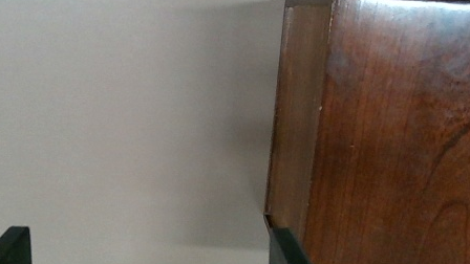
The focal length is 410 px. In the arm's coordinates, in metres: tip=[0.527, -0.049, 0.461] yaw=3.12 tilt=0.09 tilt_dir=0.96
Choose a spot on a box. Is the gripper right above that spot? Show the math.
Box: pixel (403, 154)
Where the gripper would land: (184, 86)
Error right in the image ≈ 0.230 m
Error up in the image ≈ -0.042 m
Image right, in the arm's axes = (cos(yaw), sin(yaw)) = (cos(3.12), sin(3.12)) = (-1.000, 0.022)
Image up, in the arm's axes = (-sin(yaw), cos(yaw)) = (-0.022, -1.000)
Move = error right · image right + error up · image up = 0.230 · (-1.000, 0.022) + (-0.042) · (-0.022, -1.000) = (-0.229, 0.047) m
New position = tip + move = (0.527, -0.049) + (-0.229, 0.047) = (0.298, -0.002) m
Length of the move = √((-0.229)² + 0.047²) = 0.234 m
Lined up (within 0.02 m)? 0.234 ≥ 0.02, so no
